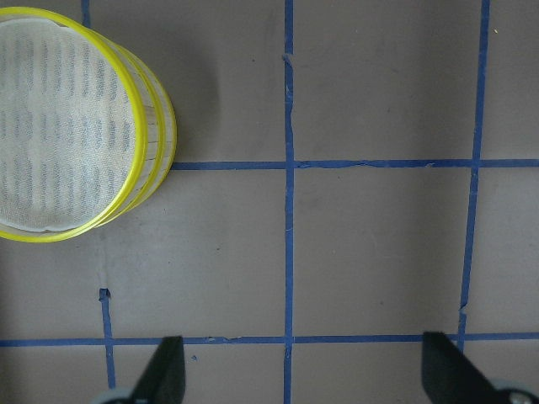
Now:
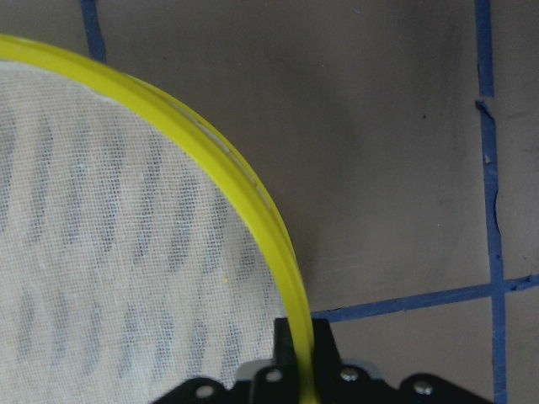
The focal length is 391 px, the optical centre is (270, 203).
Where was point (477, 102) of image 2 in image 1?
[283, 56]
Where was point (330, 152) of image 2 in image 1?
[200, 73]
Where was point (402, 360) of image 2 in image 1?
[232, 199]
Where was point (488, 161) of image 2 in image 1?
[287, 90]
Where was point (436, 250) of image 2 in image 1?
[255, 137]
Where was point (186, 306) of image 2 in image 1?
[101, 118]
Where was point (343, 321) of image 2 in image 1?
[200, 170]
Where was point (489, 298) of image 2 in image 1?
[285, 170]
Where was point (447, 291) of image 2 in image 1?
[260, 162]
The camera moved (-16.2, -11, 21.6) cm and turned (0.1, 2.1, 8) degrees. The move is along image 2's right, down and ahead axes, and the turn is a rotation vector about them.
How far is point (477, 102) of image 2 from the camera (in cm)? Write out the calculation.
In image 1: (283, 56)
Lens distortion: small
Without the rotation = (283, 56) rotated by (-0.1, -2.1, -8) degrees = (248, 57)
Shift in x = 248 - 477 = -229 px
Pixels from centre = 248 - 270 = -22 px
Depth = (focal length · move right - pixels from centre · move ahead) / shift = (391 · (-16.2) - (-22) · 21.6) / (-229) = (-6334.2 - (-475.2)) / (-229) = -5859 / (-229) = 25.6 cm
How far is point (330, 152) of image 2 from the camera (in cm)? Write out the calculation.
In image 1: (200, 73)
Lens distortion: small
Without the rotation = (200, 73) rotated by (-0.1, -2.1, -8) degrees = (168, 85)
Shift in x = 168 - 330 = -162 px
Pixels from centre = 168 - 270 = -102 px
Depth = (focal length · move right - pixels from centre · move ahead) / shift = (391 · (-16.2) - (-102) · 21.6) / (-162) = (-6334.2 - (-2203.2)) / (-162) = -4131 / (-162) = 25.5 cm
